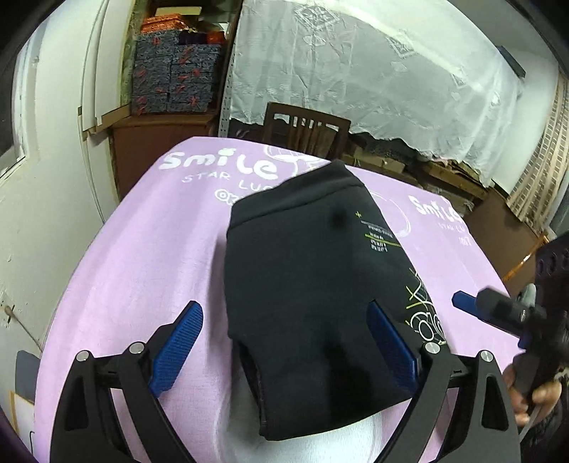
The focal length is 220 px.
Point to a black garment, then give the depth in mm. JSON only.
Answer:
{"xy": [313, 285], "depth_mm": 168}

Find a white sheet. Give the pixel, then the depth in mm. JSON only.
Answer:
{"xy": [391, 71], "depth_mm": 717}

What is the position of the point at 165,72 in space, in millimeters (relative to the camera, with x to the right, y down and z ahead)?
(-637, -896, 768)

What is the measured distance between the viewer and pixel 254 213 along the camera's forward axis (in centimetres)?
22.2

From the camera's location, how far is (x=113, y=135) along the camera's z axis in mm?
811

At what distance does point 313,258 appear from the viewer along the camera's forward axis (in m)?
0.183

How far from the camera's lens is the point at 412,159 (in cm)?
108.5

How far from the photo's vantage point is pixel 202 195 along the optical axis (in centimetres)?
32.9

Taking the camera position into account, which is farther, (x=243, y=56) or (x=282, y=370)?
(x=243, y=56)

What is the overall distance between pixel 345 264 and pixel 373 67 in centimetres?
103.8

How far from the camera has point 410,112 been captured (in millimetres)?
860

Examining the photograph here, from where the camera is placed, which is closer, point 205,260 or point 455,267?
point 205,260

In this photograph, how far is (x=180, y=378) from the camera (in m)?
0.142

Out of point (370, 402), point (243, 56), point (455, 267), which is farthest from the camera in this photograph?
point (243, 56)

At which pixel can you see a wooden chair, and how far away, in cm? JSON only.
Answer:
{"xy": [306, 128], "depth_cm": 80.7}

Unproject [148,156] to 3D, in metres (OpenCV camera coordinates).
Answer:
(-0.728, -0.448, 0.928)

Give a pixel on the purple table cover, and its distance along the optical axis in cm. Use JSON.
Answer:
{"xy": [142, 256], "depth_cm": 22.0}

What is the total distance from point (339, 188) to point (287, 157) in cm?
30.9

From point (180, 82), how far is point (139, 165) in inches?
19.66

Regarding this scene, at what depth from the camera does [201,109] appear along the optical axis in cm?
94.8

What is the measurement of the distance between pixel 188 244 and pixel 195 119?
0.930 metres
